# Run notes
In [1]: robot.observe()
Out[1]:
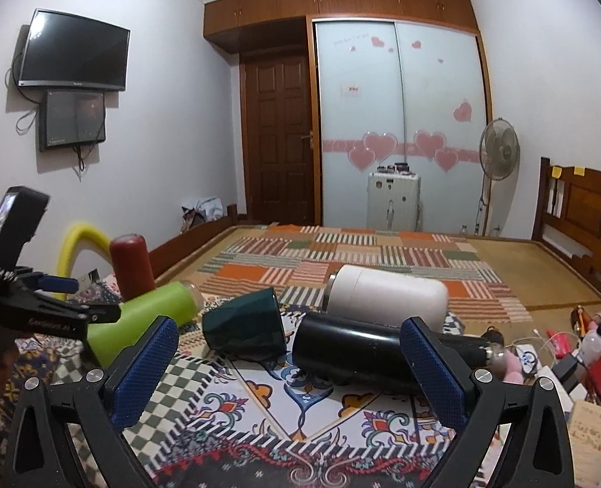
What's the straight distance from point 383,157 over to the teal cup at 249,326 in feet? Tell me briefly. Roughly 6.6 feet.
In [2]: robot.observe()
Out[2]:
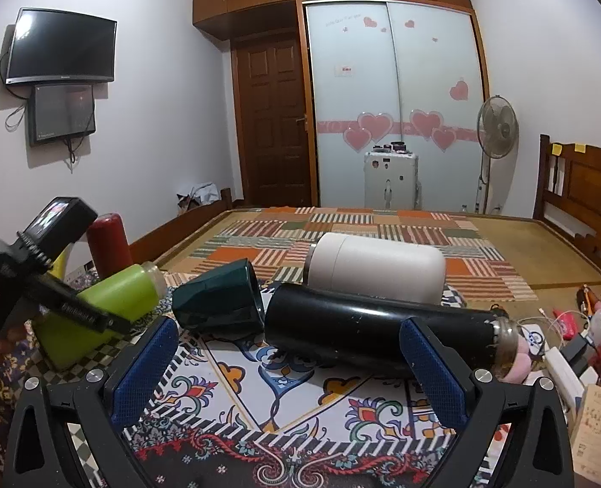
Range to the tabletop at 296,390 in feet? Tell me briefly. Looks like 0.6 feet.
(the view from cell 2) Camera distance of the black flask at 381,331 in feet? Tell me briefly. Estimated at 0.6 feet.
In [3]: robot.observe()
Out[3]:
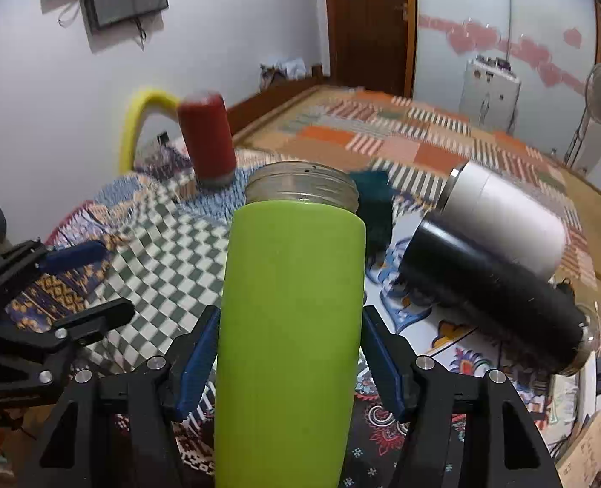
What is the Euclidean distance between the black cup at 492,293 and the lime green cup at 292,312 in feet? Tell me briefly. About 0.5 feet, straight-line.
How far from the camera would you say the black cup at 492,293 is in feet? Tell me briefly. Its depth is about 0.5 feet.
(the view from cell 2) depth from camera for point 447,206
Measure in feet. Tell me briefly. 6.4 feet.
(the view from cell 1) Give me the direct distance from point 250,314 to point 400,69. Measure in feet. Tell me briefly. Straight line: 7.3 feet.
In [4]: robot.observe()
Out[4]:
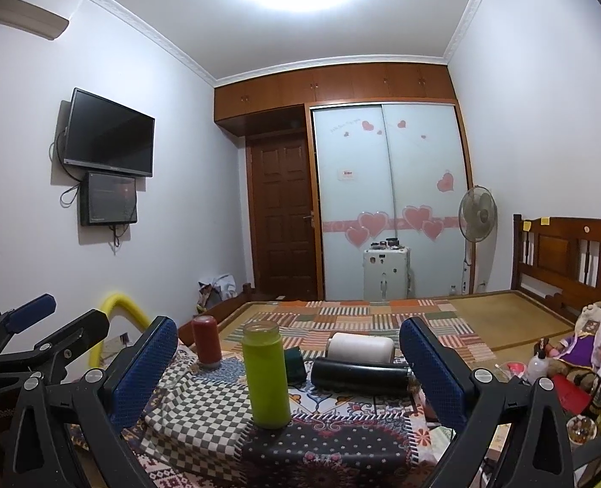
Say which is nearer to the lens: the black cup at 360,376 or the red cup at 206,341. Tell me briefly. Closer: the black cup
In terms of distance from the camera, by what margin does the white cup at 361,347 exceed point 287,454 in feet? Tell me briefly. Just about 0.7 feet.
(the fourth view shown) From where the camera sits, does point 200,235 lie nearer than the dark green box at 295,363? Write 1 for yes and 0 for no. 0
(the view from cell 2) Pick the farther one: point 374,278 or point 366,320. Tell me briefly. The farther one is point 374,278.
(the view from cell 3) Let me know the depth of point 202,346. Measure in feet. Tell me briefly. Roughly 0.3 feet.
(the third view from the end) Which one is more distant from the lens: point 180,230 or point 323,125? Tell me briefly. It's point 323,125.
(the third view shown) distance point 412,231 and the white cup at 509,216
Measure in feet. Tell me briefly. They're about 0.4 feet apart.
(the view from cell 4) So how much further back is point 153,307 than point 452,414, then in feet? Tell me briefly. 4.9 feet farther.
